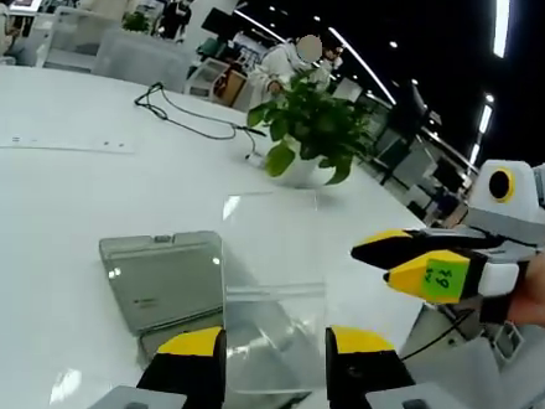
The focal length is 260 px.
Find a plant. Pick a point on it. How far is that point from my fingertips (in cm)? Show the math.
Where the fingertips would meet: at (280, 336), depth ≈ 11.6 cm
Plant: at (326, 125), depth ≈ 60.1 cm
Ahead = object depth − fingertip depth = 60.1 − 11.6 = 48.5 cm
Right of the fingertips ≈ 12.5 cm
Down from the fingertips ≈ -27.3 cm
Straight-line distance = √(ahead² + right² + down²) = √(48.5² + 12.5² + (-27.3)²) = 57.0 cm
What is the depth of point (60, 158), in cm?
31.6
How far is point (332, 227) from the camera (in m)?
0.653
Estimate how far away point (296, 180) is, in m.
0.725
